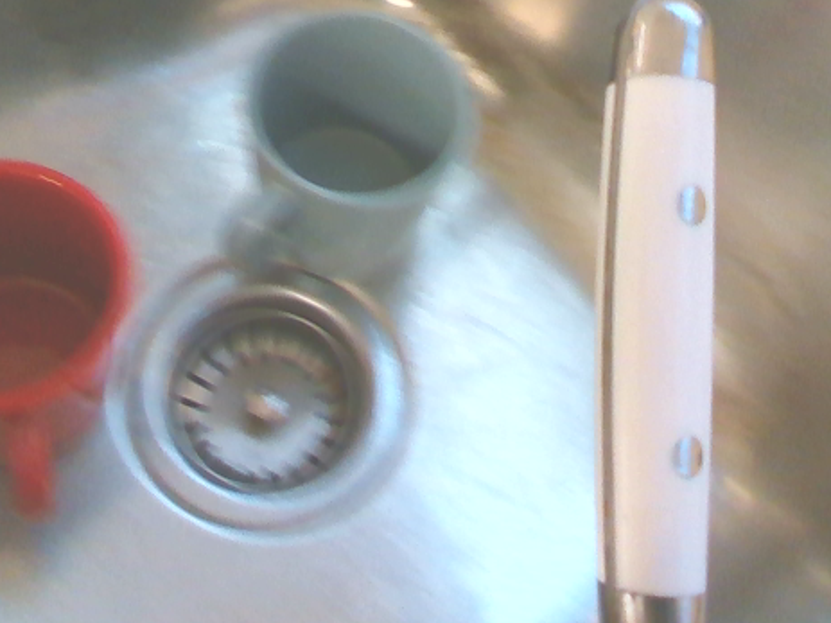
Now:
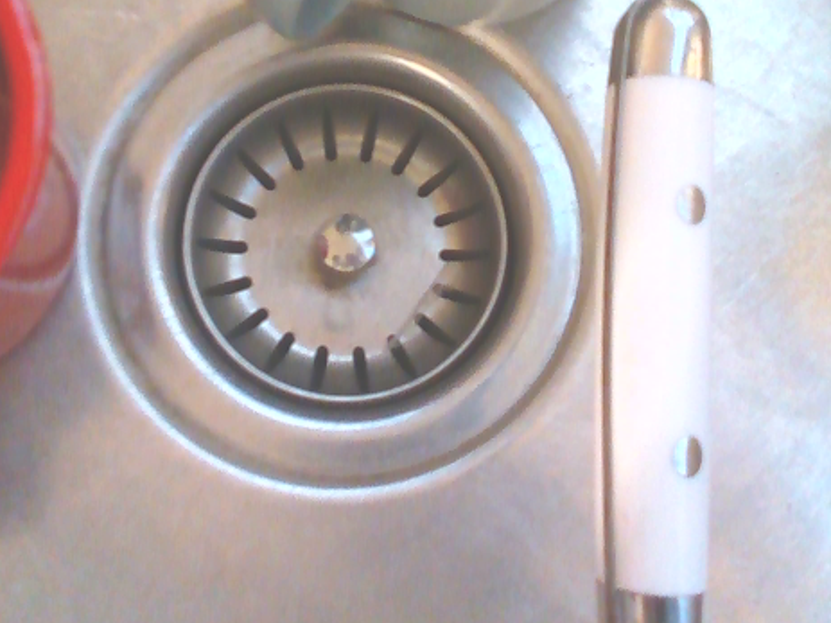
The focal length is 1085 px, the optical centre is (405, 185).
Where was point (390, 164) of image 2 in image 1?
[293, 358]
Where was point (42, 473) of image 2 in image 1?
[78, 520]
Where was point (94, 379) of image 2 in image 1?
[113, 467]
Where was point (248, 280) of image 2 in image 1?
[204, 422]
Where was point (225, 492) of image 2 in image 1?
[185, 536]
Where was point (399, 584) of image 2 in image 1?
[283, 593]
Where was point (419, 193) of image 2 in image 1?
[309, 375]
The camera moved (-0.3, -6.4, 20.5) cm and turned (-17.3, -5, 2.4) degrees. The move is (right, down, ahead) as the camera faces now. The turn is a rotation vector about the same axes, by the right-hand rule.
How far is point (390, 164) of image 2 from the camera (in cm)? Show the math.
In image 1: (293, 358)
Lens distortion: small
With the camera's turn undone = (293, 358) rotated by (17.3, 5, -2.4) degrees = (389, 30)
Shift in y = 30 - 164 = -134 px
Pixels from centre = 30 - 185 = -155 px
Depth = (focal length * move down - pixels from centre * move ahead) / shift = (1085 * (-6.4) - (-155) * 20.5) / (-134) = (-6944 - (-3177.5)) / (-134) = -3766.5 / (-134) = 28.1 cm
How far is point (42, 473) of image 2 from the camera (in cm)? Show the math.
In image 1: (78, 520)
Lens distortion: small
With the camera's turn undone = (78, 520) rotated by (17.3, 5, -2.4) degrees = (198, 189)
Shift in y = 189 - 473 = -284 px
Pixels from centre = 189 - 185 = 4 px
Depth = (focal length * move down - pixels from centre * move ahead) / shift = (1085 * (-6.4) - 4 * 20.5) / (-284) = (-6944 - 82) / (-284) = -7026 / (-284) = 24.7 cm
